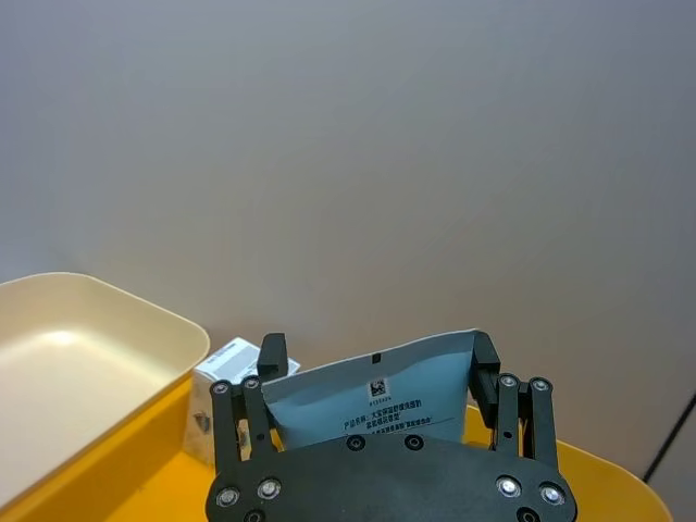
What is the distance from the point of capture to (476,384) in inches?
5.95

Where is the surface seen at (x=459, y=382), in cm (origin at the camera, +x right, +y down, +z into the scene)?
(3.9, 4.4, 15.3)

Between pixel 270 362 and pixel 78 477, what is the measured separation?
232 mm

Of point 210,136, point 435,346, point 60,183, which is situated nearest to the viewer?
point 435,346

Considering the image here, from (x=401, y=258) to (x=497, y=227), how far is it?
0.255ft

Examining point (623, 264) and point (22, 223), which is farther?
point (22, 223)

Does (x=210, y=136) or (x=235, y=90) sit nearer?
(x=235, y=90)

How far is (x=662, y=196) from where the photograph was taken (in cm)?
26.5

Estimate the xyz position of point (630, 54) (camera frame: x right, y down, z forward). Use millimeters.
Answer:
(166, -122, 251)

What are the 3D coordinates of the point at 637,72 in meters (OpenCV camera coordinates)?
(0.172, -0.112, 0.252)

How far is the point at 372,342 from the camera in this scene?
38.0 cm

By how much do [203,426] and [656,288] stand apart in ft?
1.199

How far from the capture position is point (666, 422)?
0.995 feet

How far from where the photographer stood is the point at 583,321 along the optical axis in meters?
0.306

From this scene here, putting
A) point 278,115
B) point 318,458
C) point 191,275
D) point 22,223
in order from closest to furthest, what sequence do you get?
point 318,458, point 278,115, point 191,275, point 22,223

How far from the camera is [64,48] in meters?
0.419

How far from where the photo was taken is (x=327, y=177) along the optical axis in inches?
13.84

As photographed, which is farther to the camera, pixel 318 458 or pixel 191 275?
pixel 191 275

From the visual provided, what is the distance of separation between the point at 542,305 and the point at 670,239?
0.089 m

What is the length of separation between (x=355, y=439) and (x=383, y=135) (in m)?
0.251

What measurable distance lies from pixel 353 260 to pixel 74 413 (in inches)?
12.44

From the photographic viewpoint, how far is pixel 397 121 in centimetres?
31.6

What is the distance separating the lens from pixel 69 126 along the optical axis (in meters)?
0.448
